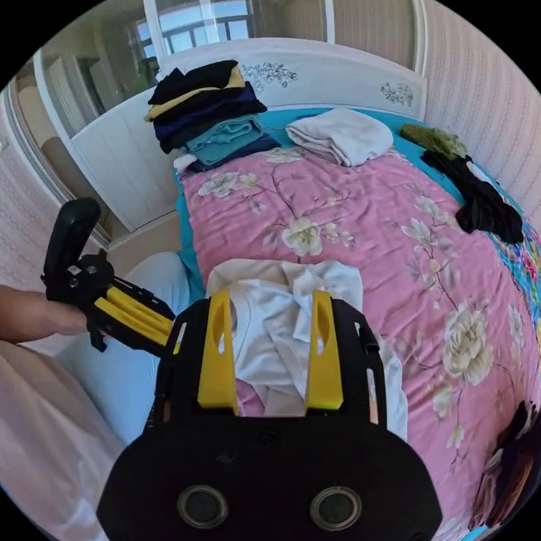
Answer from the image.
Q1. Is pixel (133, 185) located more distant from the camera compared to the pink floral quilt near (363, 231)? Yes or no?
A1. Yes

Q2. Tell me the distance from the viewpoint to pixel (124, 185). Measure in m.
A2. Approximately 1.282 metres

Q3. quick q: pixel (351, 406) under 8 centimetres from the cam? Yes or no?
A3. Yes

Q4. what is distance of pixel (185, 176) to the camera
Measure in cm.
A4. Approximately 75.4 centimetres

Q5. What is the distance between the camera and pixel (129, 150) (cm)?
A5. Approximately 105.6 centimetres

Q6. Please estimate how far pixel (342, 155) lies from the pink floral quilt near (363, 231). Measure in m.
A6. Approximately 0.357 metres

